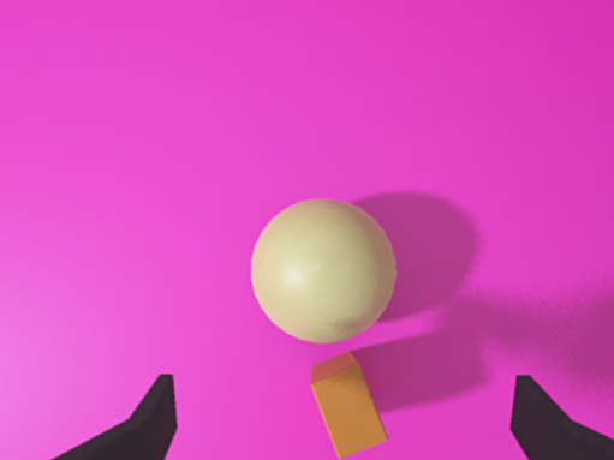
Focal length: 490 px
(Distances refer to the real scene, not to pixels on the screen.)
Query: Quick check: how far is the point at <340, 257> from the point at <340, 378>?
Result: about 2 inches
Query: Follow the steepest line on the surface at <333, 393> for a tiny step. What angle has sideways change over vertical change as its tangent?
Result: about 90 degrees
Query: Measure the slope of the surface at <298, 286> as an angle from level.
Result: about 24 degrees
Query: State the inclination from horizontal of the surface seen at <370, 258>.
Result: about 36 degrees
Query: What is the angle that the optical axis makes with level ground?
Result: about 82 degrees
